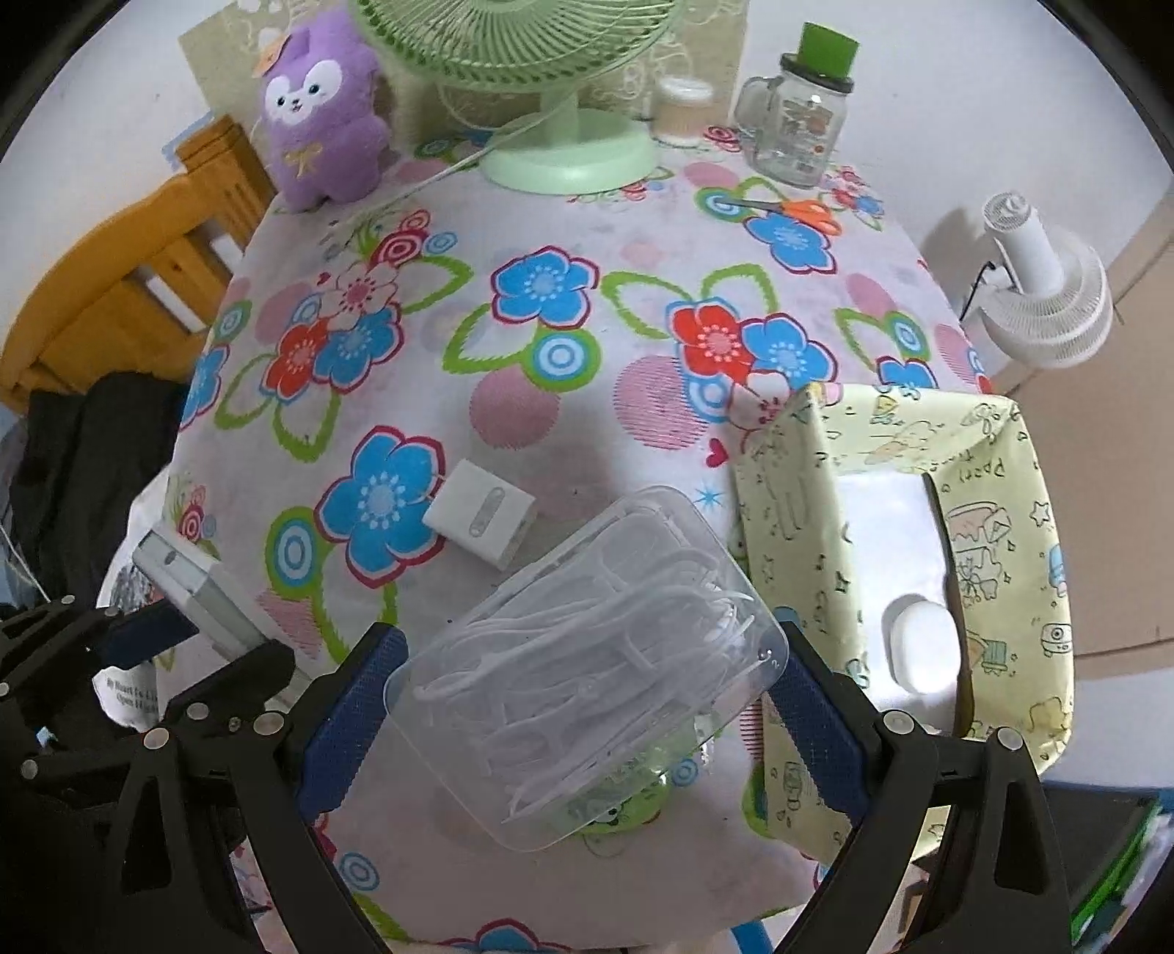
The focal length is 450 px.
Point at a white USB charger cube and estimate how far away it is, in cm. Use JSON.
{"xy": [478, 511], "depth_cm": 21.7}
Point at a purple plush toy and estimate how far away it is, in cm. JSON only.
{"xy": [344, 164], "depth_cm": 29.7}
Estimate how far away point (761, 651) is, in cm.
9.3
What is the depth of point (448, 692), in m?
0.094
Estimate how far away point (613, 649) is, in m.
0.095
